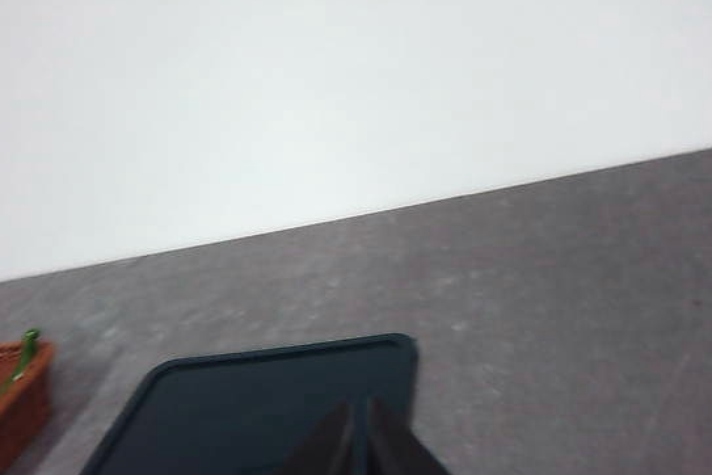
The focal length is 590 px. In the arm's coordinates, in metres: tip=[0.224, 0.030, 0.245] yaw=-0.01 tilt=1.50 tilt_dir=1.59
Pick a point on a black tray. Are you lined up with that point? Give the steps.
Black tray: at (256, 417)
Spot straight below the gripper: below the image
Gap right in the image ≈ -0.150 m
Gap up in the image ≈ 0.286 m
Image right, in the arm's axes = (cos(yaw), sin(yaw)) = (cos(-0.01), sin(-0.01)) = (1.000, -0.010)
Image up, in the arm's axes = (-sin(yaw), cos(yaw)) = (0.010, 1.000)
Move = gap right × image right + gap up × image up = -0.150 × (1.000, -0.010) + 0.286 × (0.010, 1.000) = (-0.147, 0.287) m
New position = tip + move = (0.224, 0.030) + (-0.147, 0.287) = (0.077, 0.317) m
Distance to move = √((-0.147)² + 0.287²) = 0.322 m
Lined up (within 0.02 m)? 0.322 ≥ 0.02, so no
